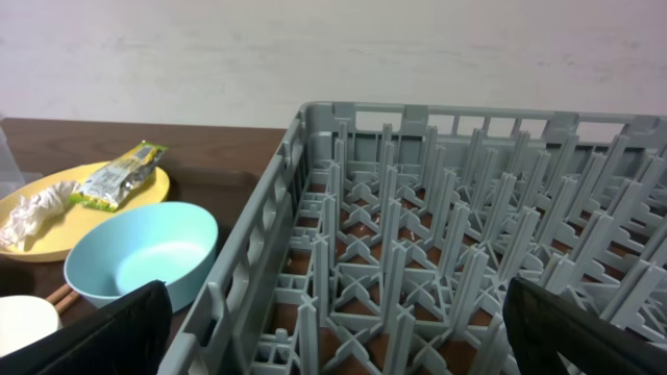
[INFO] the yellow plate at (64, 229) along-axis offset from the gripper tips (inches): 10
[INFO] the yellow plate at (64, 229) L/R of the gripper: left
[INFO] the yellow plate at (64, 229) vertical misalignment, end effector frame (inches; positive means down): 5
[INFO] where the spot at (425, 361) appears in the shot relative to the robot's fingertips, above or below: below
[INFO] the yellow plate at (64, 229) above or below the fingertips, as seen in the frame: above
